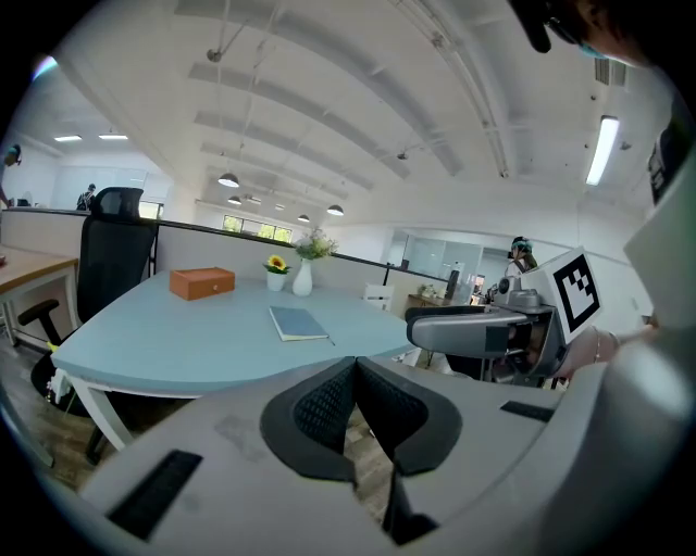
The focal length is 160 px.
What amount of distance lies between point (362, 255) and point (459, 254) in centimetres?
297.2

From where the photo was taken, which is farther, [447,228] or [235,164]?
[235,164]

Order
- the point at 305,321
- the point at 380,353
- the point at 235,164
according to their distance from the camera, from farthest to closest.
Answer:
the point at 235,164, the point at 305,321, the point at 380,353

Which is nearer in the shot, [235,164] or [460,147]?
[460,147]

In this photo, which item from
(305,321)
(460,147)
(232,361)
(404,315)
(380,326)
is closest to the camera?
(232,361)

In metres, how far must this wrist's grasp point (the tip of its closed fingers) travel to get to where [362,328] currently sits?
0.547

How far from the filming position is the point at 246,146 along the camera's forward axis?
131.83 inches

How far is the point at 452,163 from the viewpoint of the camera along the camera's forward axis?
293.4cm

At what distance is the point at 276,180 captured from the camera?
5174 millimetres

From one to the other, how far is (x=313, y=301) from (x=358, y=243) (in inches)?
189.76

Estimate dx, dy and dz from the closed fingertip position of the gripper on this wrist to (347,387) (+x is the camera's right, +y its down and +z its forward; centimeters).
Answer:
(-1.0, 1.4, -2.1)

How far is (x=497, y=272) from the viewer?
3.616m

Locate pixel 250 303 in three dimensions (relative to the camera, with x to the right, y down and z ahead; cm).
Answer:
(-39.5, 10.4, 58.2)

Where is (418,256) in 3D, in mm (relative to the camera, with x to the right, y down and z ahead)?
(2211, -673, 5219)

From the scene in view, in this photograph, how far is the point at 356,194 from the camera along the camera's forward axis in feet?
18.438

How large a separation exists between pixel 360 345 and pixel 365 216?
5.270 metres

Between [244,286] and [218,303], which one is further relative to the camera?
[244,286]

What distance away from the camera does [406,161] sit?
351.7 centimetres

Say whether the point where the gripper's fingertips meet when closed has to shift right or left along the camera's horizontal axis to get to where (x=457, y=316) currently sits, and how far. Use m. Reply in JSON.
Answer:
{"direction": "right", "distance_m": 0.075}

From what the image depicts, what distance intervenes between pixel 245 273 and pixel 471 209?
13.550ft

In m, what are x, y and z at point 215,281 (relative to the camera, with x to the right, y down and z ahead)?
(-0.539, 0.019, 0.546)

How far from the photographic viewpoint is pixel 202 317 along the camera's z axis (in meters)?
0.379

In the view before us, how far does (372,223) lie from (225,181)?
4.213 m

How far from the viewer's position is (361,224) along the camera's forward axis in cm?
539.5

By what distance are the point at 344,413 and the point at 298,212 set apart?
6.997 meters

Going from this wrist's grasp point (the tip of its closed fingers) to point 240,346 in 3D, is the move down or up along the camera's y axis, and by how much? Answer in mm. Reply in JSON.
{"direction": "down", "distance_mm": 115}

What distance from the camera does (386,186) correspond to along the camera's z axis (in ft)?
15.774
